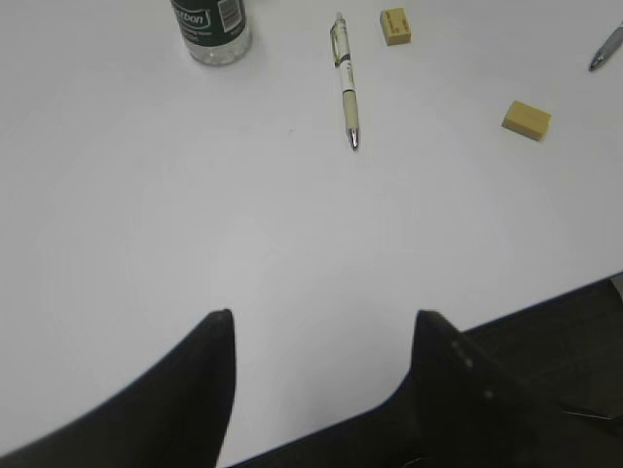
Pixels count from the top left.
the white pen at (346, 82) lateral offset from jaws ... Right 0.025 m
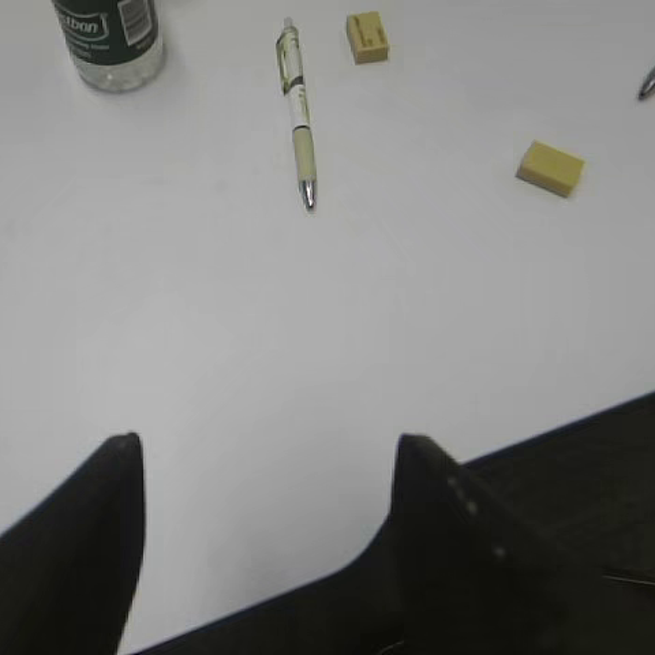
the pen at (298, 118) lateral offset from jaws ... Right 0.024 m
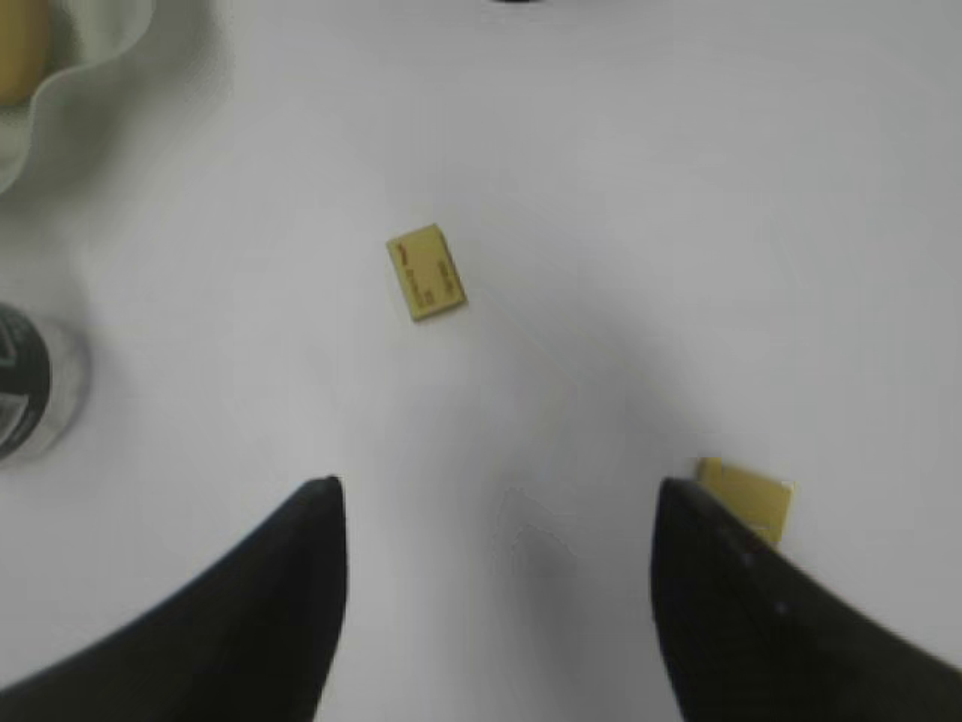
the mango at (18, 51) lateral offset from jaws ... Left 0.174 m
